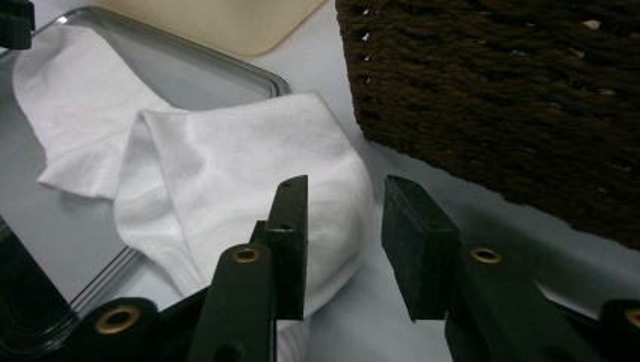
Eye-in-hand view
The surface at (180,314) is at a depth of 6.2cm.
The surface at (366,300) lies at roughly 13.6cm from the camera.
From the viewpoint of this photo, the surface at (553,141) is 11.5cm away.
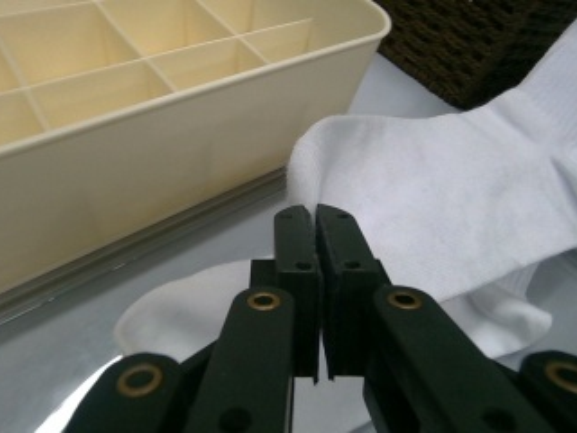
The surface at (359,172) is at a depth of 15.1cm.
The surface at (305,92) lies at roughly 19.2cm from the camera.
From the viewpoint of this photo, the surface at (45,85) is 17.1cm away.
